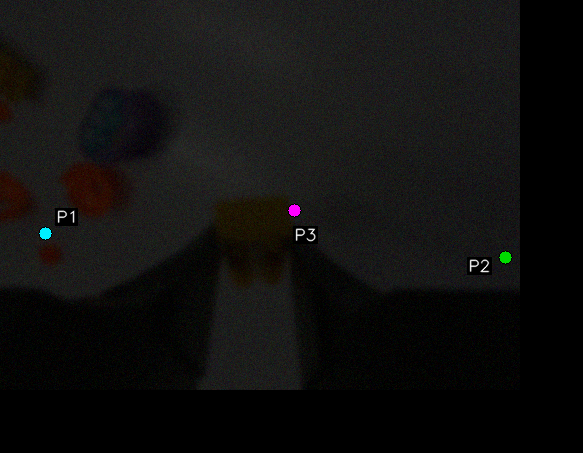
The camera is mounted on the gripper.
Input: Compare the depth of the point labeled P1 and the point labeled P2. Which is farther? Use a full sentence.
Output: Of the point labeled P1 and the point labeled P2, the one farther from the camera is the point labeled P1.
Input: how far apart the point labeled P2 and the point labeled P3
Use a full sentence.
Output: From the point labeled P2 to the point labeled P3 it is 14.1 centimeters.
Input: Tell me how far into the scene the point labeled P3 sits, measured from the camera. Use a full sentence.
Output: Measured from the camera, the point labeled P3 is 23.8 centimeters away.
